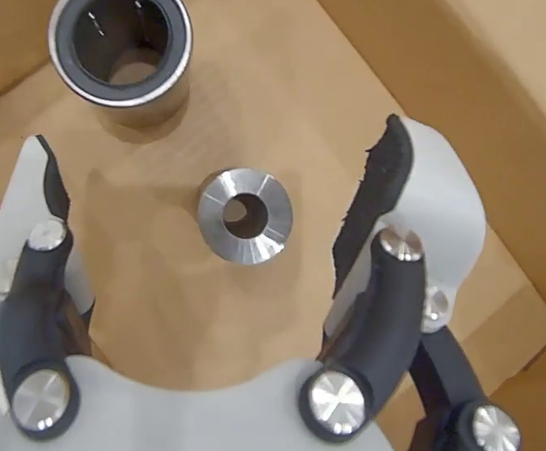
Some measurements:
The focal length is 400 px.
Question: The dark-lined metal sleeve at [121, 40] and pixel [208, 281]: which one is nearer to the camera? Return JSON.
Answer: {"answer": "dark-lined metal sleeve at [121, 40]"}

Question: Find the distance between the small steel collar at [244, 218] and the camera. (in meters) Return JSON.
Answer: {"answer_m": 0.167}

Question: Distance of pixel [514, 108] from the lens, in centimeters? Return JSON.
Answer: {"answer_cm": 16.2}

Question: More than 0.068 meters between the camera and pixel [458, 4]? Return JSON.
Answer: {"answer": true}

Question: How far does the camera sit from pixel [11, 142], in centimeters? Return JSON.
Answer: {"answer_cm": 18.1}

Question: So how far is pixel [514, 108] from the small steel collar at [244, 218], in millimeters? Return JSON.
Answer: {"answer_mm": 117}

